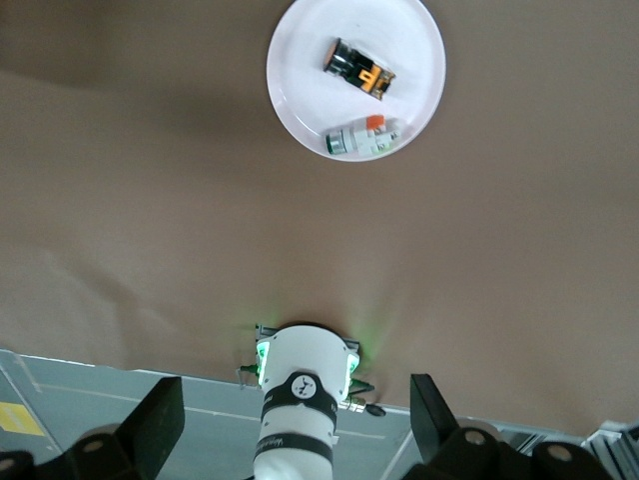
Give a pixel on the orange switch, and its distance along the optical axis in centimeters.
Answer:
(359, 67), 37.1 centimeters

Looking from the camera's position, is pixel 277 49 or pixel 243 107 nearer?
pixel 277 49

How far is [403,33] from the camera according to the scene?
37.8 cm

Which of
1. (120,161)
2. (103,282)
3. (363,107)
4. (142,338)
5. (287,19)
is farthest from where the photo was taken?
(142,338)

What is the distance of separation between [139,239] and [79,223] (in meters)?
0.09

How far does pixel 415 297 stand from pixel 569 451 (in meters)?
0.52

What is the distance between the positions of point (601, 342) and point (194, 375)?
29.70 inches

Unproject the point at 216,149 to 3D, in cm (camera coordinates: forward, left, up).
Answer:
(48.1, 13.1, 11.5)

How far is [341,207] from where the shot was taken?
0.52 metres

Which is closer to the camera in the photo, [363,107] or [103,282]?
[363,107]

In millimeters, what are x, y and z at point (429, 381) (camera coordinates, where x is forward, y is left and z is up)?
(139, -39, -50)

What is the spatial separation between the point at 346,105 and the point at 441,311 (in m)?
0.36

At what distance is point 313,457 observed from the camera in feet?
1.70

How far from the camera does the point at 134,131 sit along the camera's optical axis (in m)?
0.48

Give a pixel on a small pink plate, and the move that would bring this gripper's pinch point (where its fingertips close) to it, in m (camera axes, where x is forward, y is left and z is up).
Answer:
(305, 95), offset (0.258, 0.007, 0.220)

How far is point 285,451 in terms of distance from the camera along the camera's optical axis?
51.6 cm

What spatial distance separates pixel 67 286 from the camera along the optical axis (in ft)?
2.19

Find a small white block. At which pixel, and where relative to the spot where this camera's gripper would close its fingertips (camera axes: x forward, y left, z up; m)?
[363, 138], offset (0.258, -0.057, 0.172)

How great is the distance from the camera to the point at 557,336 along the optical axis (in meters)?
0.63

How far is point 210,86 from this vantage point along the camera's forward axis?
1.424 ft
